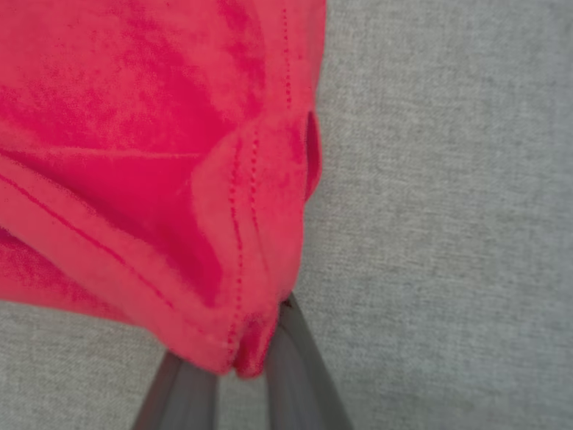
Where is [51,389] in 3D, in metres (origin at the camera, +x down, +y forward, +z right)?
(0.056, 0.104, -0.074)

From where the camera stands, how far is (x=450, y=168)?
0.382 ft

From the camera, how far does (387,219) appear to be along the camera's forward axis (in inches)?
4.46

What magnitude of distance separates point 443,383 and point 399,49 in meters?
0.101

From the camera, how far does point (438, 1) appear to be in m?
0.125

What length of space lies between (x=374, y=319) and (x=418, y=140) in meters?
0.055

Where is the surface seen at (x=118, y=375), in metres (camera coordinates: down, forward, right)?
(0.050, 0.105, -0.052)

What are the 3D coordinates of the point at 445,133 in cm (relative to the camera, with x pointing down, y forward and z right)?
(-2.4, 11.8, 4.7)

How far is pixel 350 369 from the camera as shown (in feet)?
0.353

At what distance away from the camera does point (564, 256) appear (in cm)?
11.5

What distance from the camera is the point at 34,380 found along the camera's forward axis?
4.08 inches

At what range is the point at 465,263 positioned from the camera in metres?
0.113

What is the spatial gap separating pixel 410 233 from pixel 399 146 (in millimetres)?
26

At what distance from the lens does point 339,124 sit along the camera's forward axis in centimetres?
11.7

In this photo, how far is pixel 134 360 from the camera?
10.5 cm

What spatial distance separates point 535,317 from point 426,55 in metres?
0.083

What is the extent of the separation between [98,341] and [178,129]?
0.071 metres

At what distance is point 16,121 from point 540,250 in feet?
0.544
